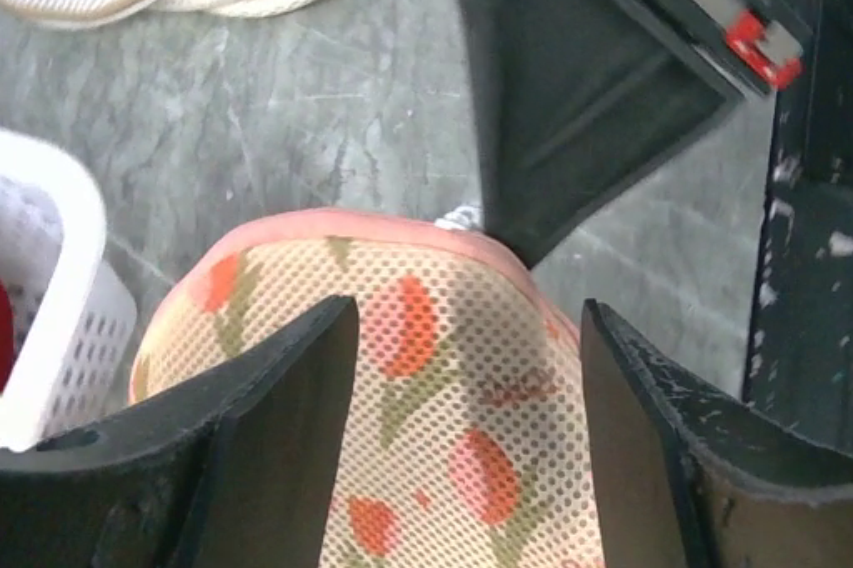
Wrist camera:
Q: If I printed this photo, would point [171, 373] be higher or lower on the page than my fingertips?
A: lower
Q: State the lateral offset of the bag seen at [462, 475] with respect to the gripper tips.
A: 0.3 cm to the left
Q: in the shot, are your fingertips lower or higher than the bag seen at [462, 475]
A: higher
